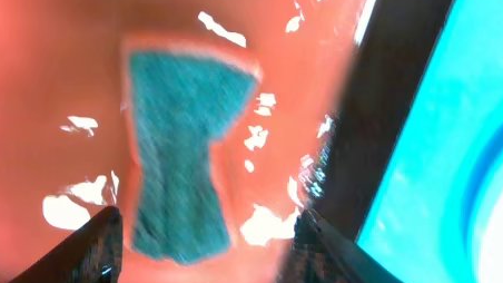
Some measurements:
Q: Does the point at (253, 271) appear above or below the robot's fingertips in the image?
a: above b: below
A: b: below
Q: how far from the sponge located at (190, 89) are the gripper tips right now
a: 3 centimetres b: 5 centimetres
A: b: 5 centimetres
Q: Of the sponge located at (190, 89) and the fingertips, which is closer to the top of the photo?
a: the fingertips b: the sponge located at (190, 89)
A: b: the sponge located at (190, 89)
